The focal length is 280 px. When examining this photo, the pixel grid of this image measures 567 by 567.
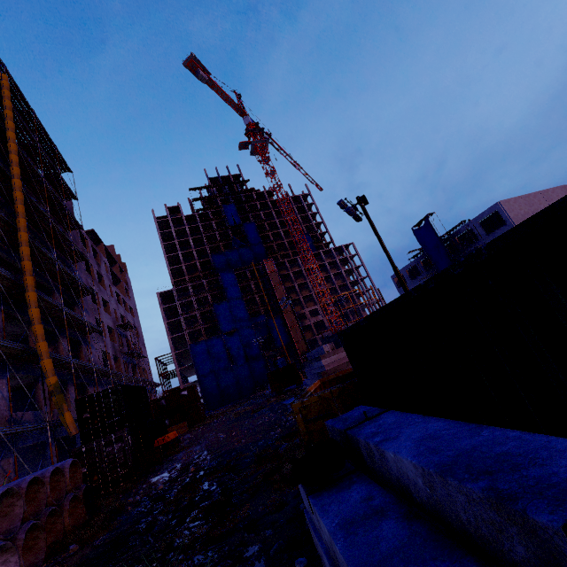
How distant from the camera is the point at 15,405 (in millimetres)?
21234

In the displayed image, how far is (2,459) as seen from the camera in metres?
13.7

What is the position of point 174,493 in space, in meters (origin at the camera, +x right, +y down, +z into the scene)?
(-3.90, 7.47, 10.10)

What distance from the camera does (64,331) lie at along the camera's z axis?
2398 cm

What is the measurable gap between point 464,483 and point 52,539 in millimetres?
12699

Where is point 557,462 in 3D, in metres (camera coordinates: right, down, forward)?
(1.26, 0.83, 1.30)

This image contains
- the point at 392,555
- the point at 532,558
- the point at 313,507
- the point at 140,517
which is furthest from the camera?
the point at 140,517

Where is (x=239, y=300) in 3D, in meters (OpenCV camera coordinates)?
(-11.50, 4.53, 74.38)

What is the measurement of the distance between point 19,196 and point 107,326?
23.3 meters

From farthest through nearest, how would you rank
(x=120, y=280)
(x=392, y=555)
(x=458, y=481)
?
(x=120, y=280) → (x=392, y=555) → (x=458, y=481)

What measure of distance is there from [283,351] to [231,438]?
208 feet

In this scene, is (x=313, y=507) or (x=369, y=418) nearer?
(x=313, y=507)

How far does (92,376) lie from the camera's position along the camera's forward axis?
26531 millimetres

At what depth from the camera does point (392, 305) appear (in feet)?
9.88

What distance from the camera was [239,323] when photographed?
2842 inches

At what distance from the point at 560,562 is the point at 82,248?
43400 millimetres

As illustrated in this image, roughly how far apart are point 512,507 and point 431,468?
55cm

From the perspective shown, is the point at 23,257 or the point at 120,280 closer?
the point at 23,257

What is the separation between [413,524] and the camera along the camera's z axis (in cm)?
187

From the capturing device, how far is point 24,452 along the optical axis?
20375mm

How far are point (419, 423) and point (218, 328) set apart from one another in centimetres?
7279

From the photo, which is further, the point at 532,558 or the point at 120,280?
the point at 120,280

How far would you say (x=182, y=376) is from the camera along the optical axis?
231 feet
